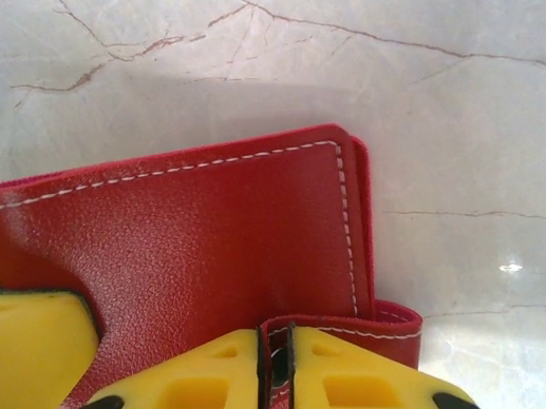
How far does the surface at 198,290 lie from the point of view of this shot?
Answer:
That's 0.089 m.
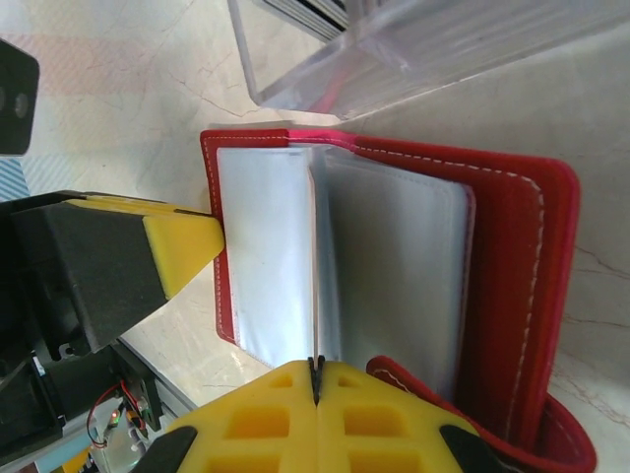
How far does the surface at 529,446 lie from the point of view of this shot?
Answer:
That's 0.090 m.
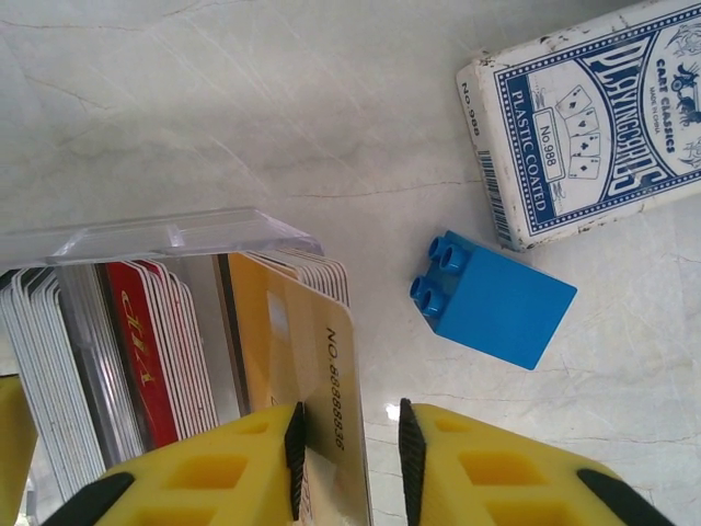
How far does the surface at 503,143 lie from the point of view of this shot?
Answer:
That's 0.139 m.
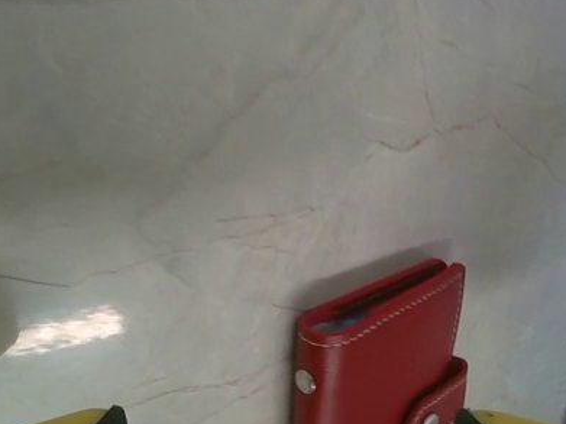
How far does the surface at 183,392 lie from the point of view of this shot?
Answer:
That's 0.135 m.
